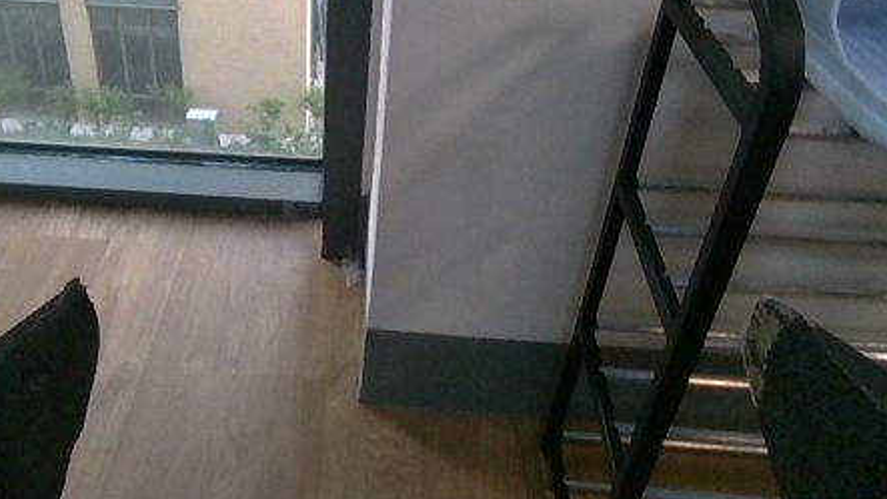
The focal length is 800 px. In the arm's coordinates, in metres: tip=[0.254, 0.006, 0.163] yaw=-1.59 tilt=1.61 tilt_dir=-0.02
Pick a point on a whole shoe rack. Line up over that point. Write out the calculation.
Whole shoe rack: pixel (751, 195)
Going straight down, the gripper lands: below the picture
Offset right in the picture ≈ 0.197 m
Offset up in the picture ≈ 0.259 m
Picture right, in the arm's axes = (cos(yaw), sin(yaw)) = (cos(-1.59), sin(-1.59)) = (-0.019, -1.000)
Picture up, in the arm's axes = (-sin(yaw), cos(yaw)) = (1.000, -0.019)
Move = offset right * picture right + offset up * picture up = 0.197 * (-0.019, -1.000) + 0.259 * (1.000, -0.019) = (0.255, -0.202) m
New position = tip + move = (0.254, 0.006) + (0.255, -0.202) = (0.509, -0.196) m
Distance to move = sqrt(0.255^2 + (-0.202)^2) = 0.325 m
Lined up before the move (within 0.02 m)? 0.325 >= 0.02, so no
